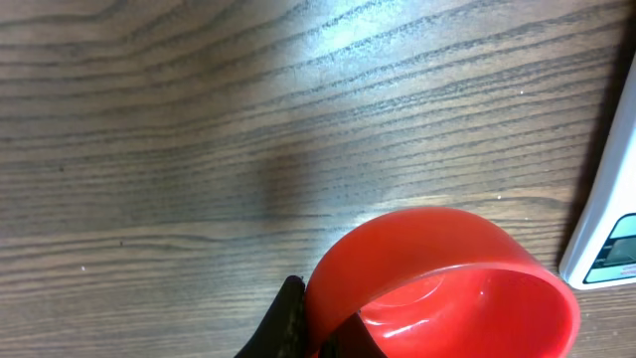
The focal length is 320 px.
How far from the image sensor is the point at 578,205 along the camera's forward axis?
19.1 centimetres

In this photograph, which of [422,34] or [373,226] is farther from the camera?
[422,34]

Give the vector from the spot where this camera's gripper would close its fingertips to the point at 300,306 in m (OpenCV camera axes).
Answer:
(-0.004, -0.002, -0.015)

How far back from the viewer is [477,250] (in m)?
0.07

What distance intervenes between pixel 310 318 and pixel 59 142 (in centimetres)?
14.5

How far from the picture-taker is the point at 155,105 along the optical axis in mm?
144

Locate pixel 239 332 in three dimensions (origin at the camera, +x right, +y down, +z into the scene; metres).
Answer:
(-0.050, 0.097, 0.205)

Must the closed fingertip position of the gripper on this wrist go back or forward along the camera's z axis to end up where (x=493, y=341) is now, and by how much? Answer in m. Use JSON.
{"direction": "forward", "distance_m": 0.019}

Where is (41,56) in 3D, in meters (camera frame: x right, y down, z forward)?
(-0.114, -0.051, 0.132)

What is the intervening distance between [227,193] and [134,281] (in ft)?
0.26

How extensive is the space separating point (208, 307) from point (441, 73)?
0.18 metres

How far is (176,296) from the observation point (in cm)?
18.8

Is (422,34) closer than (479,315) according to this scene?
No

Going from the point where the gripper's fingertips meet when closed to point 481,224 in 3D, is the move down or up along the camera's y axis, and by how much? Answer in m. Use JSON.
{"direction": "up", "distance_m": 0.022}

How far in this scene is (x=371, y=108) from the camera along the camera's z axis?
15.5 centimetres

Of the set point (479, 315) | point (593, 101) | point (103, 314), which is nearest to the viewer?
point (479, 315)

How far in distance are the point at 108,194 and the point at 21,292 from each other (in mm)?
83

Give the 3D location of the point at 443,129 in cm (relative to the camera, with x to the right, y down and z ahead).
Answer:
(6.3, -2.5, 16.3)

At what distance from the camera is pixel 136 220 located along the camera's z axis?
0.543 feet

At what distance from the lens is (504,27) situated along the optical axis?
0.478 feet

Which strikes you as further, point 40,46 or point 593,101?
point 593,101

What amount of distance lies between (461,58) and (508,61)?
2.4 centimetres

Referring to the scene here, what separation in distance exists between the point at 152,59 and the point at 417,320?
0.494 ft

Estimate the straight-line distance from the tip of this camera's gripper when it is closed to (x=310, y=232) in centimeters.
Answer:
8.4

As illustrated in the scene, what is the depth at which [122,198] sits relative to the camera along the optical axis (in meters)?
0.16

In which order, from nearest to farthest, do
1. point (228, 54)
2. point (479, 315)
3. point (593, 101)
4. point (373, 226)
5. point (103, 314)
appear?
point (373, 226) → point (479, 315) → point (228, 54) → point (593, 101) → point (103, 314)

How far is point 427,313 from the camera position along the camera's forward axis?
12.0 centimetres
